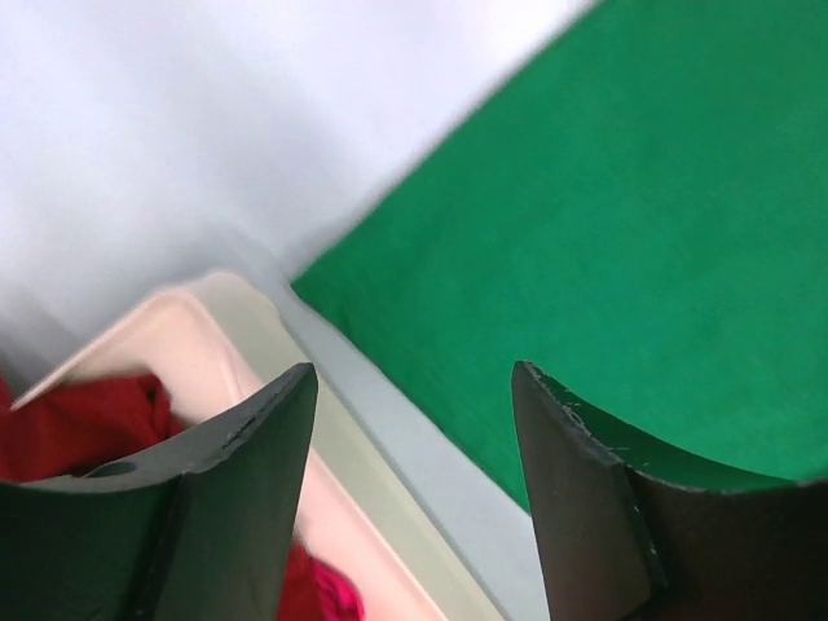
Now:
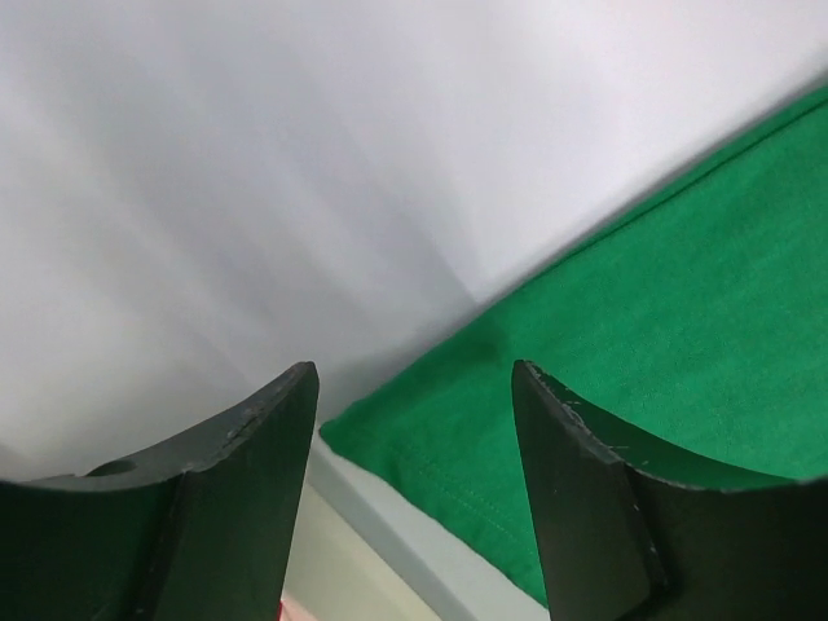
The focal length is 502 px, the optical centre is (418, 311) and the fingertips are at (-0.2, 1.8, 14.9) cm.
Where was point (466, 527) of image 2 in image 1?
[401, 373]
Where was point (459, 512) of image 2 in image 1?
[395, 359]
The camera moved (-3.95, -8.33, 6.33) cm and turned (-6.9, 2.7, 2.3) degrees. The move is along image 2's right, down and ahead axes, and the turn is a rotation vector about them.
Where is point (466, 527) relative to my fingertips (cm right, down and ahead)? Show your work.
Match in image 1: (401, 373)
Lens distortion: small
Corrected for the turn = (401, 373) rotated by (6.9, -2.7, -2.3) degrees = (379, 313)
Shift in y = 313 - 527 = -214 px
Pixels from centre = 313 - 311 = 2 px
Depth = (focal length * move down - pixels from centre * move ahead) / shift = (502 * (-8.33) - 2 * 6.33) / (-214) = (-4181.66 - 12.66) / (-214) = -4194.32 / (-214) = 19.6 cm
Right of the camera = (x - centre x) * depth / focal length = (466 - 418) * 19.6 / 502 = 1.9 cm
Down from the camera = (y - centre y) * depth / focal length = (527 - 311) * 19.6 / 502 = 8.4 cm
From the fingertips = (right, down, depth) - fingertips = (1.9, 8.4, 19.6) - (-0.2, 1.8, 14.9) = (2.1, 6.6, 4.7) cm
Would closing now pinch that exact spot? no
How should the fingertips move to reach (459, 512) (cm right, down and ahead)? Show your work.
Match in image 1: (395, 359)
Lens distortion: small
Corrected for the turn = (395, 359) rotated by (6.9, -2.7, -2.3) degrees = (372, 300)
Shift in y = 300 - 512 = -212 px
Pixels from centre = 300 - 311 = -11 px
Depth = (focal length * move down - pixels from centre * move ahead) / shift = (502 * (-8.33) - (-11) * 6.33) / (-212) = (-4181.66 - (-69.63)) / (-212) = -4112.03 / (-212) = 19.4 cm
Right of the camera = (x - centre x) * depth / focal length = (459 - 418) * 19.4 / 502 = 1.6 cm
Down from the camera = (y - centre y) * depth / focal length = (512 - 311) * 19.4 / 502 = 7.8 cm
From the fingertips = (right, down, depth) - fingertips = (1.6, 7.8, 19.4) - (-0.2, 1.8, 14.9) = (1.8, 6.0, 4.5) cm
Would closing now pinch that exact spot? no
